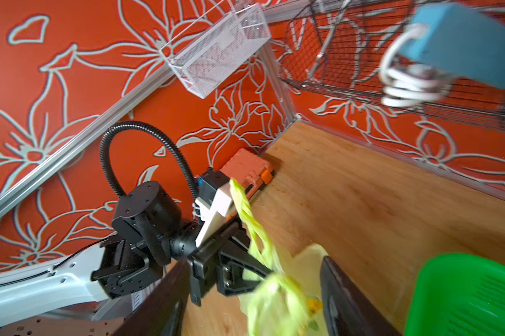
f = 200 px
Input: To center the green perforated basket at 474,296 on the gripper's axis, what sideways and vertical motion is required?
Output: 34.9 cm right / 24.2 cm down
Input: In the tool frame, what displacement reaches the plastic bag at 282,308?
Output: 1.8 cm right / 6.4 cm down / 1.7 cm forward
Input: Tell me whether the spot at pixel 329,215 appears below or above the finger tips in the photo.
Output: above
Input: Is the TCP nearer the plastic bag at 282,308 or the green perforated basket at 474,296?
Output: the plastic bag
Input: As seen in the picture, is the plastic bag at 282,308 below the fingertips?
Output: yes
